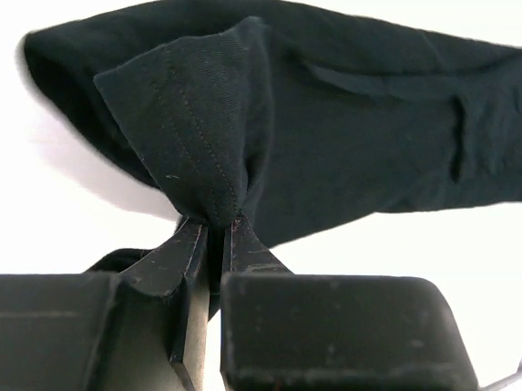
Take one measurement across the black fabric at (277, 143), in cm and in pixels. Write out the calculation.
Physical span ≈ 19.7 cm
Edges: (277, 0), (277, 243)
Span in pixels = 243 - 0 = 243 px
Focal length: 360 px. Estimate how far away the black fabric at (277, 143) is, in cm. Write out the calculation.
Distance from the camera = focal length * physical span / span in pixels = 360 * 19.7 / 243 = 29.2 cm
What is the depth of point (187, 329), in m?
0.081
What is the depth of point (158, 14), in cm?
22.1
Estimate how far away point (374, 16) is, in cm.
31.5
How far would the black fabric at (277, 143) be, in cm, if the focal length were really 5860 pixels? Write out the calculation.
Distance from the camera = focal length * physical span / span in pixels = 5860 * 19.7 / 243 = 475.1 cm
